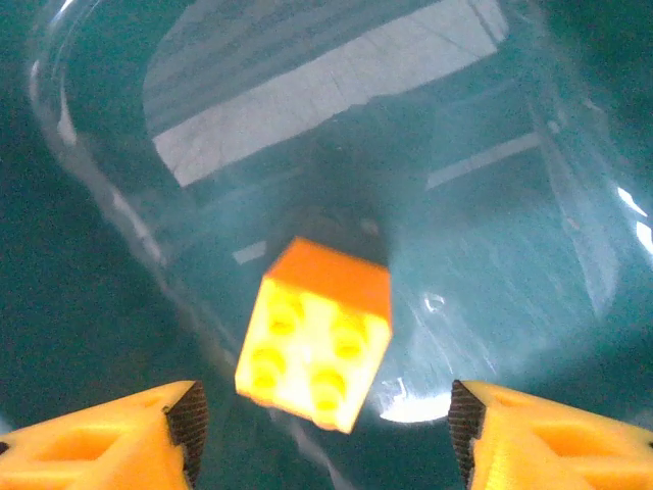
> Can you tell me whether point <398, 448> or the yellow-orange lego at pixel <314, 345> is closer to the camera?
the yellow-orange lego at pixel <314, 345>
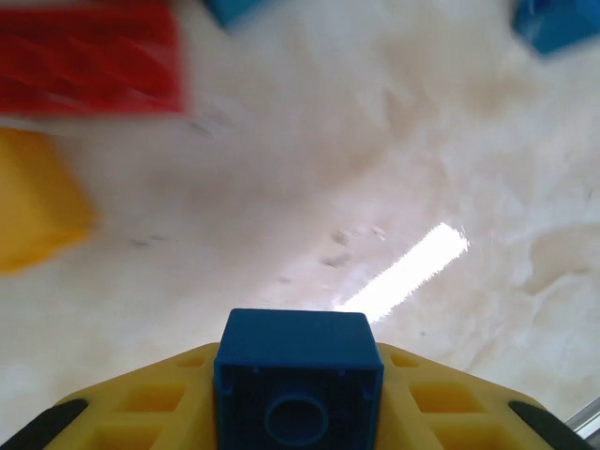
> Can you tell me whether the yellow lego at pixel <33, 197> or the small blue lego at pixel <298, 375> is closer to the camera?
the small blue lego
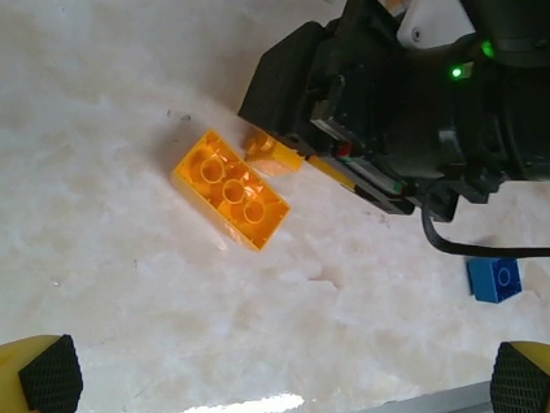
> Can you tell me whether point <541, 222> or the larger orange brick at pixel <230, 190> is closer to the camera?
the larger orange brick at pixel <230, 190>
